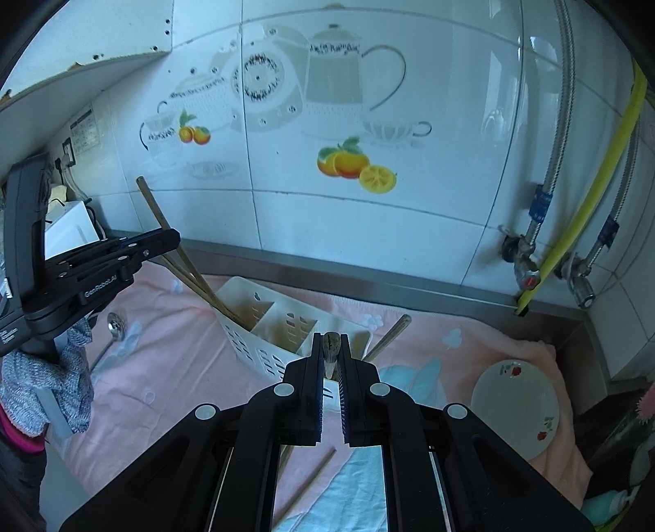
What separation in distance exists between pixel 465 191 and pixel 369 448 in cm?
35.8

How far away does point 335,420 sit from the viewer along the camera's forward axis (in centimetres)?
31.7

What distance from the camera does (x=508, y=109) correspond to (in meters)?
0.177

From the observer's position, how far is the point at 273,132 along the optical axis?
276 millimetres

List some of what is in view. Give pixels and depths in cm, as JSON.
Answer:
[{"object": "small plate", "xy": [516, 409], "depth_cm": 28.8}, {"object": "metal spoon", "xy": [114, 323], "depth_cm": 37.6}, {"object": "white slotted caddy", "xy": [262, 327], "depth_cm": 29.8}, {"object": "pink towel", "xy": [172, 368], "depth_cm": 35.7}, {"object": "single chopstick", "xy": [311, 479], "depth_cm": 25.2}]

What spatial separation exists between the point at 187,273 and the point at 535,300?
0.523 meters

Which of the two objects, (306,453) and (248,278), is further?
(248,278)

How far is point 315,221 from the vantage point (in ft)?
1.163

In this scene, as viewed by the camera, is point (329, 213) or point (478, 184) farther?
point (329, 213)

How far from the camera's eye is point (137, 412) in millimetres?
286

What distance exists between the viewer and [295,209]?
0.349 meters

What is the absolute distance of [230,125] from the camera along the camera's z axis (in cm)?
27.6

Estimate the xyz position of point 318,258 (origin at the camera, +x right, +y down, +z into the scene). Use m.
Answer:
(-0.013, -0.031, 0.398)

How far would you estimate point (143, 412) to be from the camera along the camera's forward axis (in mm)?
288

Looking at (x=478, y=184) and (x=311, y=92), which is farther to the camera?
(x=478, y=184)

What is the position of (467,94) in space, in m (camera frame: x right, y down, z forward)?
(0.153, -0.199, 0.186)

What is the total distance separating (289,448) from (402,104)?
446 mm

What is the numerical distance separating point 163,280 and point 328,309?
38.4cm
